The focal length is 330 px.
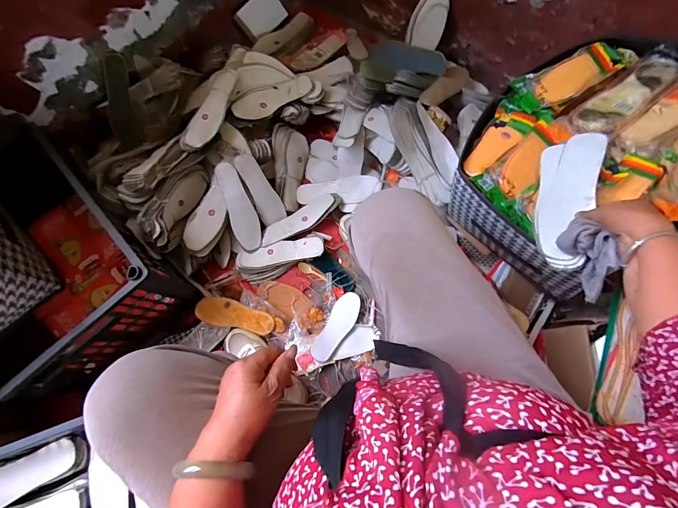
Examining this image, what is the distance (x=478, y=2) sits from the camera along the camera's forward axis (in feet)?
2.741

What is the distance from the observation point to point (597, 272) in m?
0.446

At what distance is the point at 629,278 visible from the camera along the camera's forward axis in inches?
15.13

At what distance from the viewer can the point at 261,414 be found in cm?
32.0

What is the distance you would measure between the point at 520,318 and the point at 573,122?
1.305 feet

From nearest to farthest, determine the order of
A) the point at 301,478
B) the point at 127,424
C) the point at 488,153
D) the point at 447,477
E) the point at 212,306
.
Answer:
the point at 447,477 < the point at 301,478 < the point at 127,424 < the point at 488,153 < the point at 212,306

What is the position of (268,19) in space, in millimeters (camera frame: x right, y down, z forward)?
(-234, -779, 1081)

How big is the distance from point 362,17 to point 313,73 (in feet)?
1.176

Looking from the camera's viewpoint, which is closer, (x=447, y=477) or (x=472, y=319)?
(x=447, y=477)

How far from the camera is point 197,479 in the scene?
291mm

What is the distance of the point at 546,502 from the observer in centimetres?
16.3

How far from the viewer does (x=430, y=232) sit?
0.373 meters

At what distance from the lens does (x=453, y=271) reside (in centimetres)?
36.6

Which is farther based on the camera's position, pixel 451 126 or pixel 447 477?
pixel 451 126

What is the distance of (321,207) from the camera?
0.866m

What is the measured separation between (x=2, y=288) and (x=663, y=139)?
1.088 meters

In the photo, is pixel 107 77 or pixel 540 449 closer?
pixel 540 449

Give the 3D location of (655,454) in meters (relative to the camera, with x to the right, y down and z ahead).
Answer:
(0.180, 0.114, 0.185)

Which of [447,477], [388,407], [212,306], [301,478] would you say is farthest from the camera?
[212,306]

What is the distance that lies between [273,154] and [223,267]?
1.112 feet

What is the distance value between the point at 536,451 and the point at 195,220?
0.774m

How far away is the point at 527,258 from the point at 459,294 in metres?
0.293

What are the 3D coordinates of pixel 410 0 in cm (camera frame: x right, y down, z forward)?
(20.7, -72.9, 93.8)
